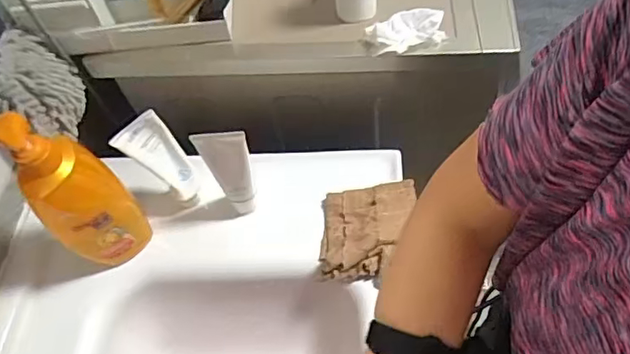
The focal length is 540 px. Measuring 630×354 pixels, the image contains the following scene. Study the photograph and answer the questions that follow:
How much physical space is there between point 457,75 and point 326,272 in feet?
1.050

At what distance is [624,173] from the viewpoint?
26.1 cm

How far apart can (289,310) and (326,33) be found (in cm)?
37.6

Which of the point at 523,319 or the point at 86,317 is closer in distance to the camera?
the point at 523,319

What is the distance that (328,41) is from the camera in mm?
717

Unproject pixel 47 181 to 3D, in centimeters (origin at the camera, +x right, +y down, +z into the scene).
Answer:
(-26.4, 0.4, 56.4)

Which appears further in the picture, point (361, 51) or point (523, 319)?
point (361, 51)

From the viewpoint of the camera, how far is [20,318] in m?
0.686

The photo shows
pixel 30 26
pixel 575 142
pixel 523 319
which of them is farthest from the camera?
pixel 30 26

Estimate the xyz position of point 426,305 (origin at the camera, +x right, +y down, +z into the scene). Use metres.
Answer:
(0.081, 0.093, 0.383)

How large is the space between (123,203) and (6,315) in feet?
0.646

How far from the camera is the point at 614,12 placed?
248mm

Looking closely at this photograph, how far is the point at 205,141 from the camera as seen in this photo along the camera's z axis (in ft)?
2.001

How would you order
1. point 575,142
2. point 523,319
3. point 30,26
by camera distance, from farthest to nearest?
point 30,26 → point 523,319 → point 575,142

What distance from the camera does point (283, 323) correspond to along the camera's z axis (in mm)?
733

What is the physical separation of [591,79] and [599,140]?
3.2 centimetres

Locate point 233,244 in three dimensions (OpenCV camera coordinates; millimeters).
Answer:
(-114, 96, 780)

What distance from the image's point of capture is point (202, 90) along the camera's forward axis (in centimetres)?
76.5

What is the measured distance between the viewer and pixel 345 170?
76.5cm

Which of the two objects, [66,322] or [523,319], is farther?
[66,322]

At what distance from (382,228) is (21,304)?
1.456 feet

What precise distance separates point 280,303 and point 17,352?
312 millimetres

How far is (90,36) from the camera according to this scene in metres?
0.699
